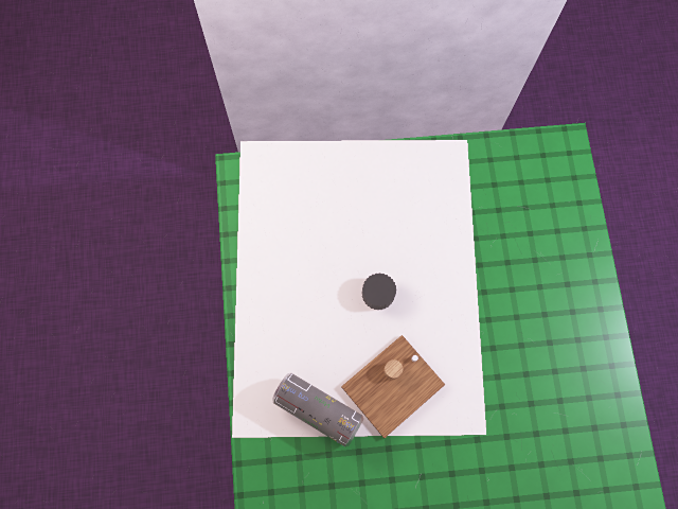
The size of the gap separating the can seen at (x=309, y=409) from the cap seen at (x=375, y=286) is 15.4cm.
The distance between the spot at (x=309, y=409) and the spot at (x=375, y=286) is 21.7cm.
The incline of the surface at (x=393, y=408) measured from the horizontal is 0 deg.
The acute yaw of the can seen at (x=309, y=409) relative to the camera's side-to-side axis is 30 deg.
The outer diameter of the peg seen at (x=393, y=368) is 2.8cm.
